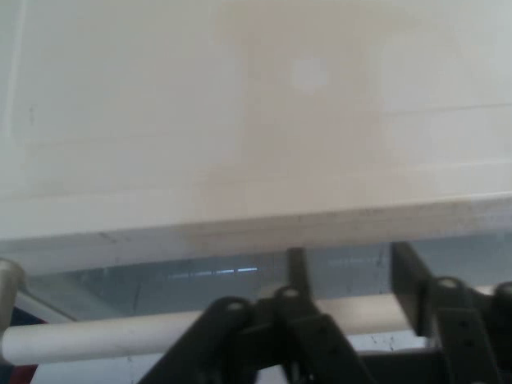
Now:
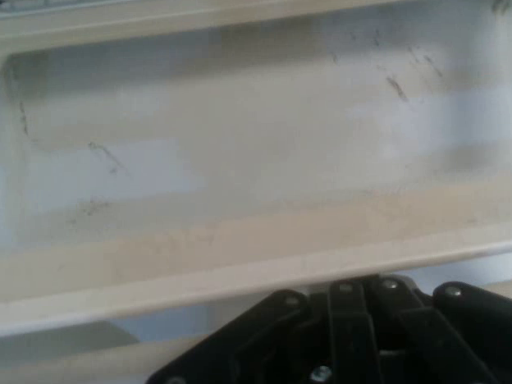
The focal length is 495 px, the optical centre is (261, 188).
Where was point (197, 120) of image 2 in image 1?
out of view
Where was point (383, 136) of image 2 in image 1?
out of view
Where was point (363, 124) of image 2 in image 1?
out of view
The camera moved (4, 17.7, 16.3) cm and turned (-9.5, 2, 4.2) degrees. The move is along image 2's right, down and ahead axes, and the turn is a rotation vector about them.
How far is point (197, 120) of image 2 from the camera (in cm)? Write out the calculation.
In image 1: out of view, so can't triangulate
Depth by eye ≈ 34.9 cm
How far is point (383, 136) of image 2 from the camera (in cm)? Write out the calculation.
In image 1: out of view, so can't triangulate
Depth by eye ≈ 34.4 cm
